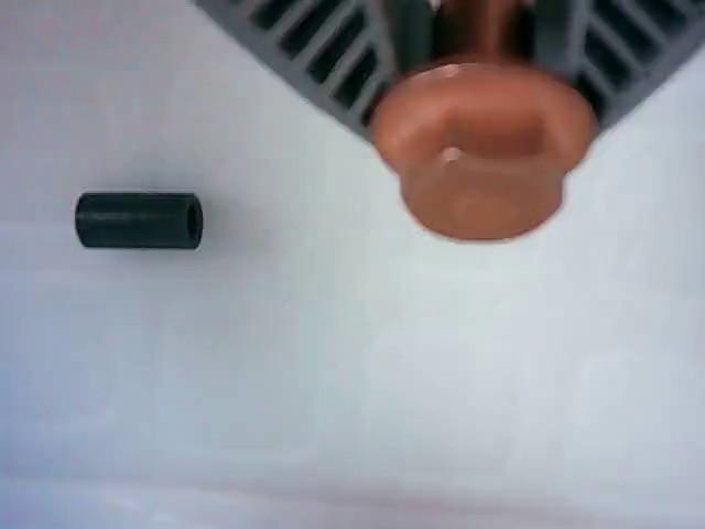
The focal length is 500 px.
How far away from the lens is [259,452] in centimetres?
31.8

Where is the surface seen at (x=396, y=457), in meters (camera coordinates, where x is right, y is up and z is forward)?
(0.028, -0.124, 0.321)

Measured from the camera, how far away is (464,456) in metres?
0.322

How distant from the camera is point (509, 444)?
325 mm

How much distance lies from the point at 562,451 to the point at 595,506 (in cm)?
3.8

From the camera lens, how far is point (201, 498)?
310 mm

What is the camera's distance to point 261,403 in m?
0.324

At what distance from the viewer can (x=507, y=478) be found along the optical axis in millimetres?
320

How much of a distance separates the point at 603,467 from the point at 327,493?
0.178 metres

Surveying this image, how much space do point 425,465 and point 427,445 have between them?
1.2 cm

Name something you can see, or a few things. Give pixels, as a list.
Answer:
- copper-coloured flanged bolt (479, 149)

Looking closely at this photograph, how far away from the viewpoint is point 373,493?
315 millimetres

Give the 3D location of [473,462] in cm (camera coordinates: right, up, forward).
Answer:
(7.8, -12.7, 32.1)

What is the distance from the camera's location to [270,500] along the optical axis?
311mm

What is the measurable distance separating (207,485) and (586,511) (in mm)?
239
